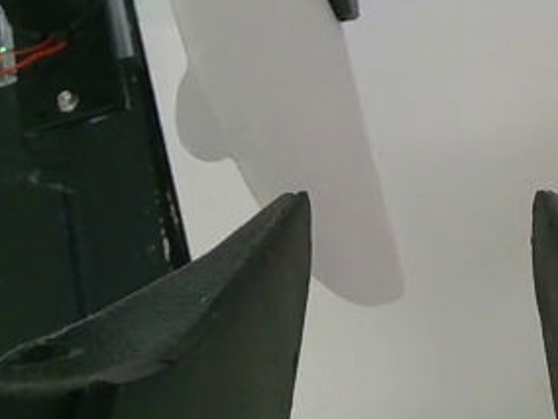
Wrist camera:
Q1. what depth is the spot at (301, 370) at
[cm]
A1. roughly 47.6cm

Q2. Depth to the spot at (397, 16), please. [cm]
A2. roughly 54.5cm

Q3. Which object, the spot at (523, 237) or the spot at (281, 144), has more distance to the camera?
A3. the spot at (523, 237)

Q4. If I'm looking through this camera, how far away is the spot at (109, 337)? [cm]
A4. roughly 8.7cm

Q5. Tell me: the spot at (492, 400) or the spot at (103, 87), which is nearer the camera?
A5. the spot at (492, 400)

